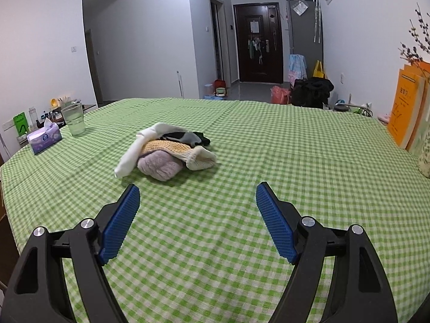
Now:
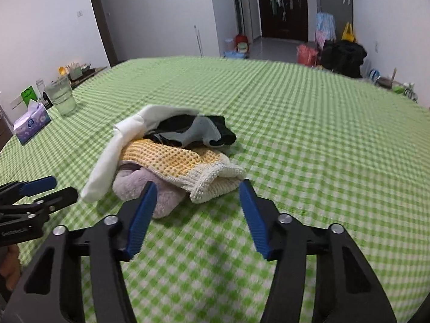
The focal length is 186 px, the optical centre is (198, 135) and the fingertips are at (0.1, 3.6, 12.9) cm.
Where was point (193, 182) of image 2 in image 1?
[187, 156]
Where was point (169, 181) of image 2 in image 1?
[175, 156]
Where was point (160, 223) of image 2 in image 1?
[166, 184]
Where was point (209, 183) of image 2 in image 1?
[195, 156]
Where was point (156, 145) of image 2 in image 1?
[165, 141]
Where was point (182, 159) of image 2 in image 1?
[180, 147]
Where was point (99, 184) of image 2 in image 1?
[127, 165]
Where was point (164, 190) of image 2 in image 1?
[172, 161]
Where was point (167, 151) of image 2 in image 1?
[172, 143]
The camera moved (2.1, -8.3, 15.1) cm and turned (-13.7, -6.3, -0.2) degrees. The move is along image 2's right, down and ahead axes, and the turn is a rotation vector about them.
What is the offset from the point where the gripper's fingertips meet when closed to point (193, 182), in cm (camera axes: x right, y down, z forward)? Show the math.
Match in image 1: (187, 156)
Lens distortion: small
Corrected for the turn = (187, 156) rotated by (13.7, 6.3, 0.2) degrees = (208, 111)
Shift in y = 111 - 182 = -71 px
Pixels from centre = 111 - 135 = -24 px
Depth = (focal length * move down - pixels from centre * move ahead) / shift = (186 * (-8.3) - (-24) * 15.1) / (-71) = (-1543.8 - (-362.4)) / (-71) = -1181.4 / (-71) = 16.6 cm
Right of the camera = (x - centre x) * depth / focal length = (193 - 198) * 16.6 / 186 = -0.4 cm
Down from the camera = (y - centre y) * depth / focal length = (182 - 135) * 16.6 / 186 = 4.2 cm
From the fingertips = (right, down, depth) - fingertips = (-0.4, 4.2, 16.6) - (0.1, 3.6, 12.9) = (-0.5, 0.6, 3.7) cm
Between the fingers? no
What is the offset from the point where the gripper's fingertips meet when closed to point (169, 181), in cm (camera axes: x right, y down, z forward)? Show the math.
Match in image 1: (175, 156)
Lens distortion: small
Corrected for the turn = (175, 156) rotated by (13.7, 6.3, 0.2) degrees = (196, 111)
Shift in y = 111 - 181 = -70 px
Pixels from centre = 111 - 135 = -24 px
Depth = (focal length * move down - pixels from centre * move ahead) / shift = (186 * (-8.3) - (-24) * 15.1) / (-70) = (-1543.8 - (-362.4)) / (-70) = -1181.4 / (-70) = 16.9 cm
Right of the camera = (x - centre x) * depth / focal length = (169 - 198) * 16.9 / 186 = -2.6 cm
Down from the camera = (y - centre y) * depth / focal length = (181 - 135) * 16.9 / 186 = 4.2 cm
From the fingertips = (right, down, depth) - fingertips = (-2.6, 4.2, 16.9) - (0.1, 3.6, 12.9) = (-2.7, 0.6, 4.0) cm
Between the fingers? no
